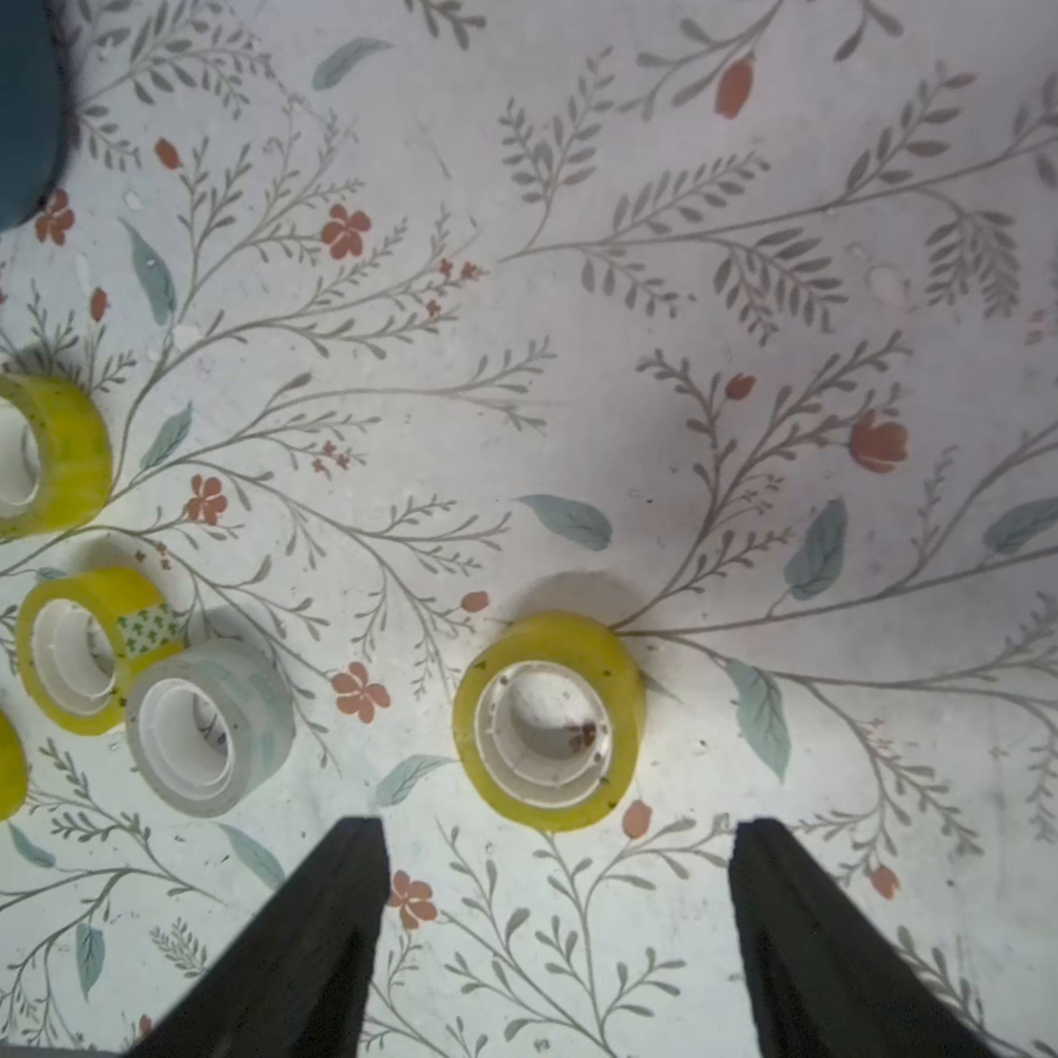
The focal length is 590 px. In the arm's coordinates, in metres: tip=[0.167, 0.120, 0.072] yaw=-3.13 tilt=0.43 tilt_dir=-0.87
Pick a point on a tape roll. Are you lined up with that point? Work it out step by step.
Tape roll: at (548, 714)
Where the gripper would land: (616, 718)
Gap right in the image: about -0.022 m
Gap up in the image: about -0.010 m
Image right, in the arm's axes = (cos(yaw), sin(yaw)) = (cos(-3.13), sin(-3.13)) = (-1.000, -0.012)
Image up, in the arm's axes = (-sin(yaw), cos(yaw)) = (0.012, -1.000)
Move = gap right * image right + gap up * image up = -0.022 * (-1.000, -0.012) + (-0.010) * (0.012, -1.000) = (0.022, 0.010) m
New position = tip + move = (0.167, 0.120) + (0.022, 0.010) = (0.189, 0.130) m
Length of the move = sqrt(0.022^2 + 0.010^2) = 0.024 m
Lined up (within 0.02 m)? 0.024 >= 0.02, so no
